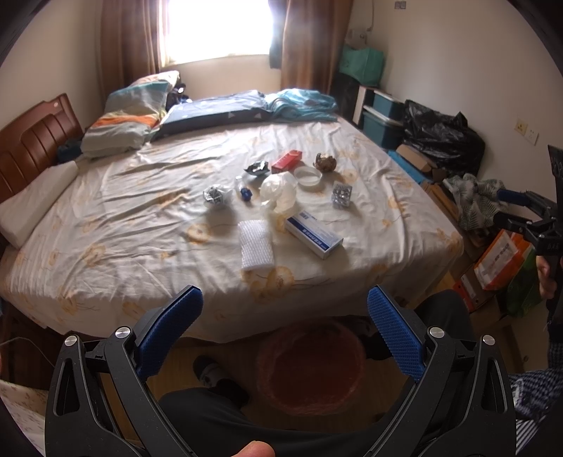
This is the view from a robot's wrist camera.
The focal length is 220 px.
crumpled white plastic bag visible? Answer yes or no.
yes
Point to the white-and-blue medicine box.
x=314, y=233
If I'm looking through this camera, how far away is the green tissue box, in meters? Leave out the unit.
not in view
